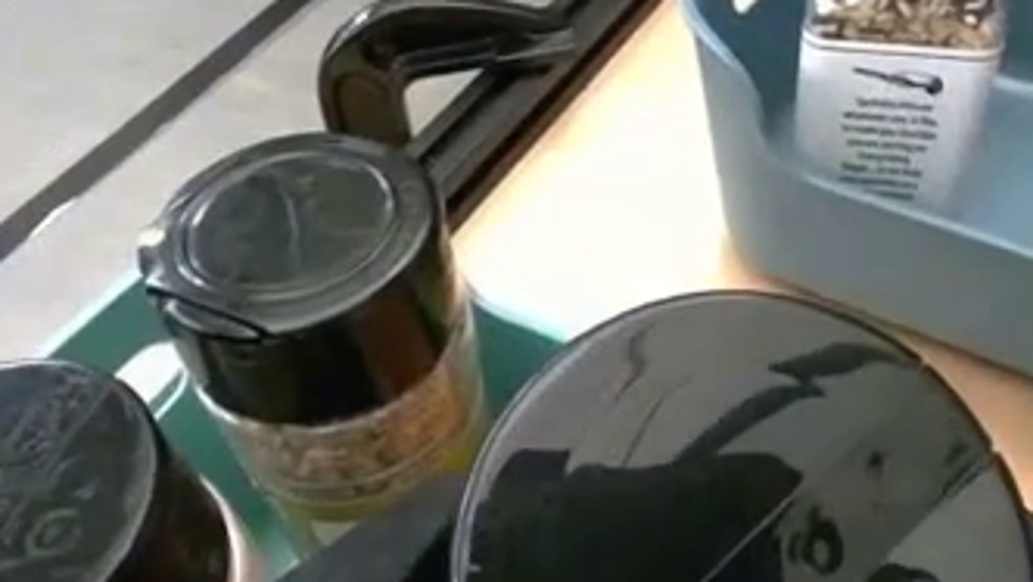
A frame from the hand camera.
### Would a 7 centimetres slot accommodate the black lid @ x=297, y=253 widthwise?
Yes.

### closest to cam between the black lid @ x=297, y=253 and the dark lid @ x=745, y=555?
The dark lid.

